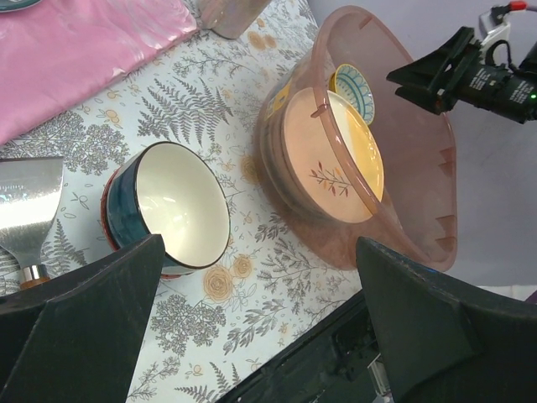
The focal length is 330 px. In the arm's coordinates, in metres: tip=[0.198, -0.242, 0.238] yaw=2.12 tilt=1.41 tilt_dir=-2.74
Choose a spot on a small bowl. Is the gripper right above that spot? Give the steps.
Small bowl: pixel (164, 193)
Spot straight below the gripper: (102, 307)
Offset right in the picture: about 0.016 m
Offset up in the picture: about 0.098 m
Picture right, in the arm's axes = (cos(yaw), sin(yaw)) = (cos(2.12), sin(2.12)) = (-0.522, 0.853)
Picture up, in the arm's axes = (-sin(yaw), cos(yaw)) = (-0.853, -0.522)
Move = offset right * picture right + offset up * picture up = 0.016 * (-0.522, 0.853) + 0.098 * (-0.853, -0.522) = (-0.092, -0.038) m
New position = tip + move = (0.198, -0.242) + (-0.092, -0.038) = (0.106, -0.280) m
Distance to move = sqrt((-0.092)^2 + (-0.038)^2) = 0.100 m
Lined up (within 0.02 m)? 0.100 >= 0.02, so no
